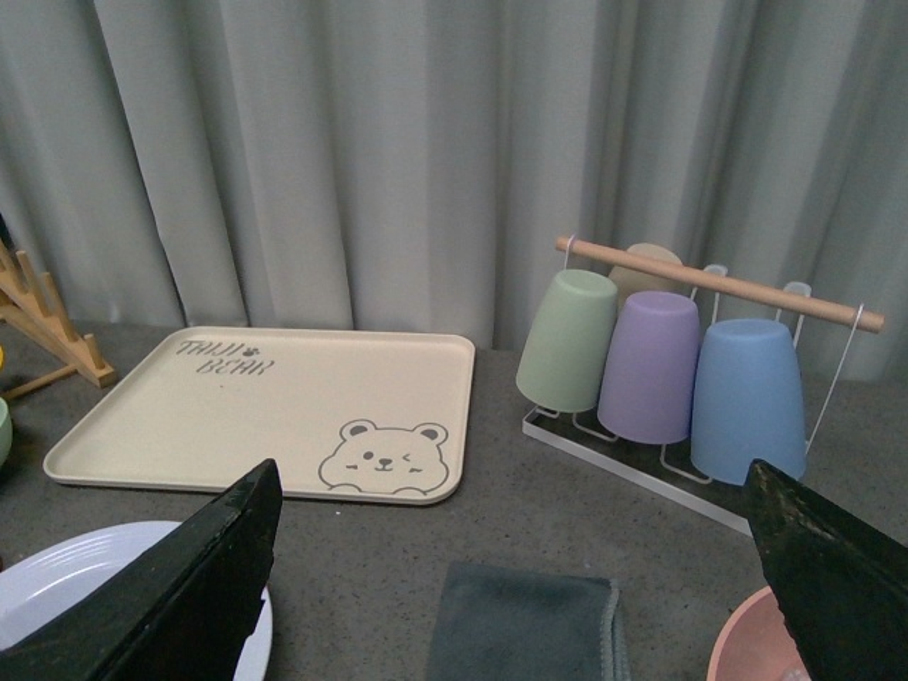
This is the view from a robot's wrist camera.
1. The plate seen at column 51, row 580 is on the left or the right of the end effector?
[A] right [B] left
[B] left
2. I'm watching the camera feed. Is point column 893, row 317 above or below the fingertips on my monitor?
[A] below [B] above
[B] above
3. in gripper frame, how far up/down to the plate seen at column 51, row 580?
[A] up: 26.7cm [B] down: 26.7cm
[B] down: 26.7cm
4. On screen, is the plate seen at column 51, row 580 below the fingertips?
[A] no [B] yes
[B] yes
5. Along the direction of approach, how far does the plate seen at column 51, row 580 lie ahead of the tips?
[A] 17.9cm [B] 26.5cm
[A] 17.9cm
